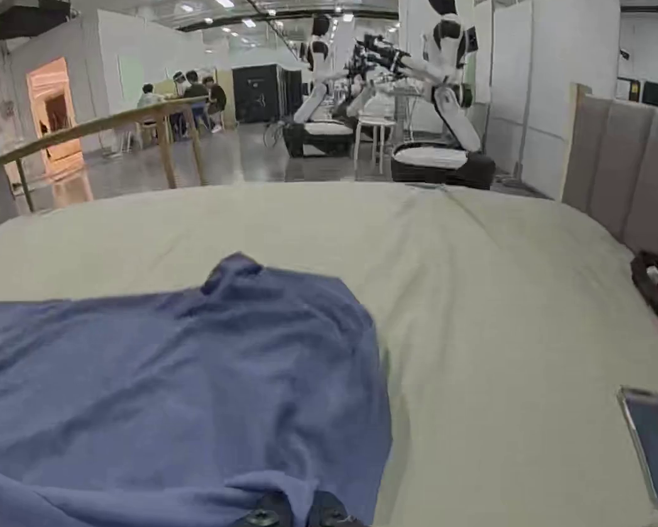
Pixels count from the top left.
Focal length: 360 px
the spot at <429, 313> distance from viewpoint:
41.9 centimetres.
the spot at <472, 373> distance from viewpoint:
32.7 centimetres.
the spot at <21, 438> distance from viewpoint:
21.7 centimetres.
